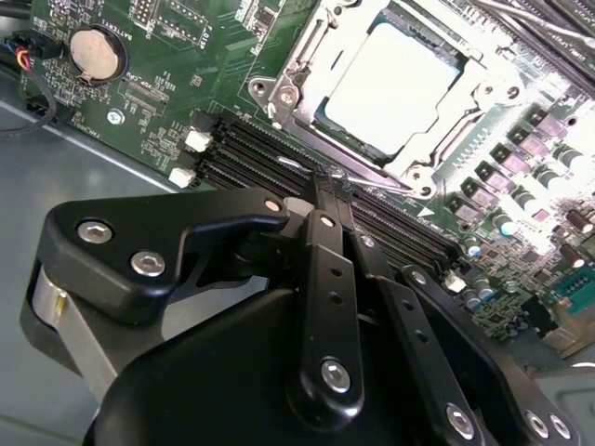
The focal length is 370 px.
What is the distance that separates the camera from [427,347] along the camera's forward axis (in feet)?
0.261

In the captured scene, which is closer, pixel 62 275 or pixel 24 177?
pixel 62 275

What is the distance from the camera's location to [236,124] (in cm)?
16.6

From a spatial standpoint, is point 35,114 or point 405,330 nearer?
point 405,330

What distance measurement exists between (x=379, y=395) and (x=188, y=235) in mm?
53

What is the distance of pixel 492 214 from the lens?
0.187 m

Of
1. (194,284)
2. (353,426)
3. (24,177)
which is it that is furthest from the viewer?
(24,177)

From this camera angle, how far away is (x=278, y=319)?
0.257 ft

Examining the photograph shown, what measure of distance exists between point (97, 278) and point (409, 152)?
5.46 inches

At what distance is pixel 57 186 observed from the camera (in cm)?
15.2

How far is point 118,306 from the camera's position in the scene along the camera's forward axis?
6.8cm

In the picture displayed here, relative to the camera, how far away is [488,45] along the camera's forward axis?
146 millimetres

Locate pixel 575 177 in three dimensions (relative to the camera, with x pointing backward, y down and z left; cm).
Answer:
(-17.4, -2.1, -13.4)

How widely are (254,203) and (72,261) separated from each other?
0.174 ft

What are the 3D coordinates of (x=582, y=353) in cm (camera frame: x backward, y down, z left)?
(-19.2, 7.0, -15.1)

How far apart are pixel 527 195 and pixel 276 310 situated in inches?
6.04

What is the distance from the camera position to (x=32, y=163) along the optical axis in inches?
5.95
